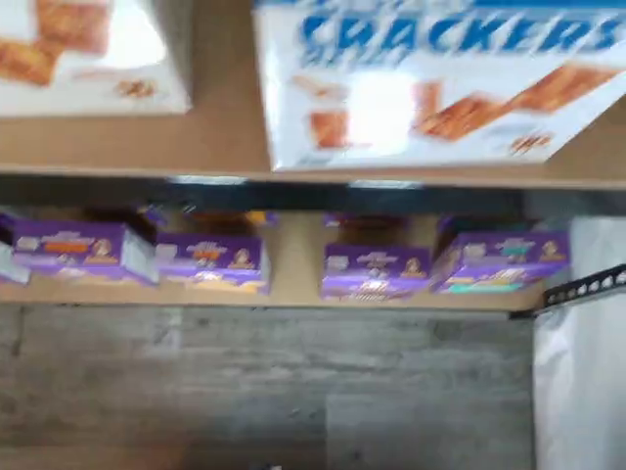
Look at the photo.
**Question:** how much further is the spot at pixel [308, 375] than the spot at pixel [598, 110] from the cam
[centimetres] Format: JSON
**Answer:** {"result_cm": 74.8}

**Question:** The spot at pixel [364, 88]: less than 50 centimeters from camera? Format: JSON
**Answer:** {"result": true}

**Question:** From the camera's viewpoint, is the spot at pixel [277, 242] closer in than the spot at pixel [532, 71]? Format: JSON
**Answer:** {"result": false}

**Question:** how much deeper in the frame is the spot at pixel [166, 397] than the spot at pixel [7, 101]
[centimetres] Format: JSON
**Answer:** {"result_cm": 69.9}

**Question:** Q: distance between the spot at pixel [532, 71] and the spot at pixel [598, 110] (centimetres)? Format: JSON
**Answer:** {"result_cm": 5.6}

